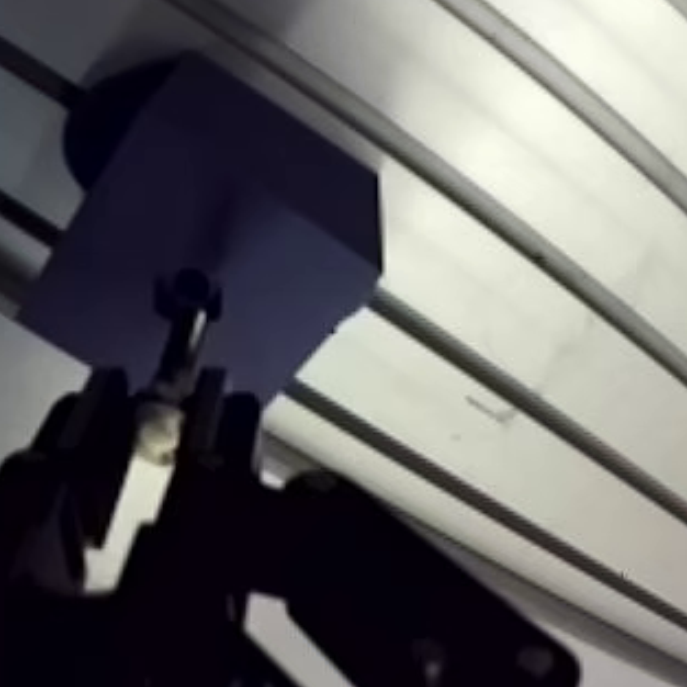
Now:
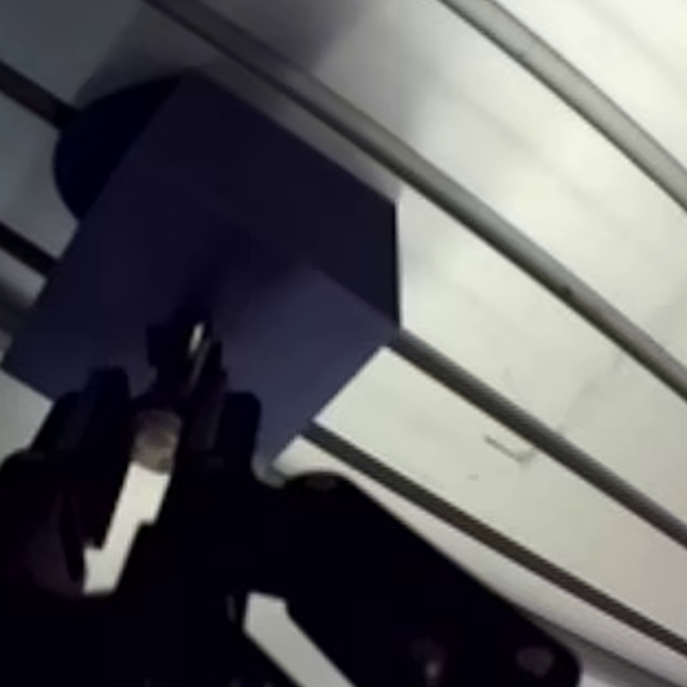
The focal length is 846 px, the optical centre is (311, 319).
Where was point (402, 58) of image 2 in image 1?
[384, 39]
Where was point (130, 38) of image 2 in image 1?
[134, 24]
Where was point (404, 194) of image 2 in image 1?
[386, 164]
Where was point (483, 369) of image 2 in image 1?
[464, 332]
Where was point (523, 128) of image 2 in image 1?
[495, 103]
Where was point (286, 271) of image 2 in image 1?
[282, 220]
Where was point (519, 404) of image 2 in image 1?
[498, 366]
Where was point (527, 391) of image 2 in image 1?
[505, 353]
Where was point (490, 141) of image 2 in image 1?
[465, 115]
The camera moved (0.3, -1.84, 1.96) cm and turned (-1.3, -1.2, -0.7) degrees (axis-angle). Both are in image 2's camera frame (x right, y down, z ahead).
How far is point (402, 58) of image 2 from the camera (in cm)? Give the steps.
Same point in image 1: (384, 39)
Lens distortion: too large to triangulate
Depth ≈ 22.9 cm
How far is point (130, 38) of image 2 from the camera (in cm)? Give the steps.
Same point in image 1: (134, 24)
Lens distortion: too large to triangulate
Depth ≈ 23.1 cm
